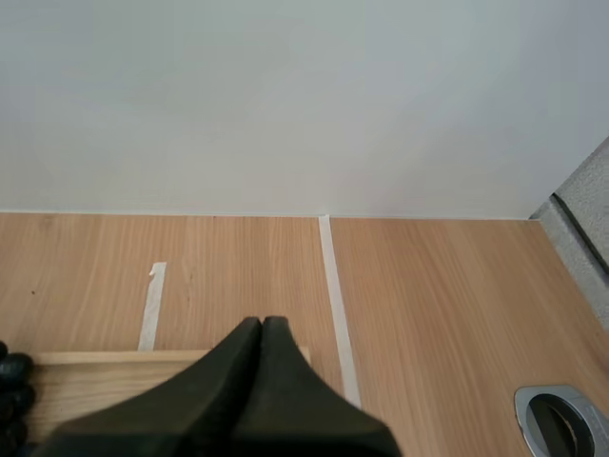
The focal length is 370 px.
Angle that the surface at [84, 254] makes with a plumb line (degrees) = 90
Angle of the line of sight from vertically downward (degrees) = 38
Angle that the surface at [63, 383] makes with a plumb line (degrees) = 87
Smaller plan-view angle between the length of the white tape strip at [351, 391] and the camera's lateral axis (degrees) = 85
